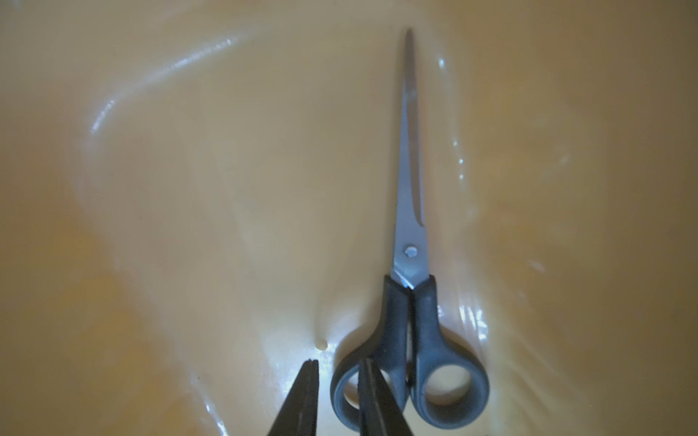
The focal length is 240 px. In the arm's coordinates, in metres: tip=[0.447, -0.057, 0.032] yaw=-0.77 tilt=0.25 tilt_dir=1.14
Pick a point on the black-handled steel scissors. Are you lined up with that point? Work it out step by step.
Black-handled steel scissors: pixel (408, 285)
Where the gripper would land: (344, 343)
Error right in the image ~ 0.024 m
Error up in the image ~ 0.029 m
Image right, in the arm's axes = (cos(yaw), sin(yaw)) = (cos(-0.77), sin(-0.77)) = (0.718, -0.696)
Image up, in the arm's axes = (-sin(yaw), cos(yaw)) = (0.696, 0.718)
Move = error right * image right + error up * image up = 0.024 * (0.718, -0.696) + 0.029 * (0.696, 0.718) = (0.037, 0.004) m
Goal = tip + move = (0.447, -0.057) + (0.037, 0.004) = (0.484, -0.053) m
Length of the move = sqrt(0.037**2 + 0.004**2) = 0.037 m
Lined up (within 0.02 m)? 0.037 >= 0.02, so no
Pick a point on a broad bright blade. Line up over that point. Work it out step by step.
Broad bright blade: pixel (410, 253)
Where the gripper would land: (344, 343)
Error right in the image ~ 0.024 m
Error up in the image ~ 0.041 m
Image right, in the arm's axes = (cos(yaw), sin(yaw)) = (cos(-0.77), sin(-0.77)) = (0.718, -0.696)
Image up, in the arm's axes = (-sin(yaw), cos(yaw)) = (0.696, 0.718)
Move = error right * image right + error up * image up = 0.024 * (0.718, -0.696) + 0.041 * (0.696, 0.718) = (0.046, 0.013) m
Goal = tip + move = (0.447, -0.057) + (0.046, 0.013) = (0.493, -0.044) m
Length of the move = sqrt(0.046**2 + 0.013**2) = 0.048 m
Already lined up (within 0.02 m)? 0.048 >= 0.02, so no
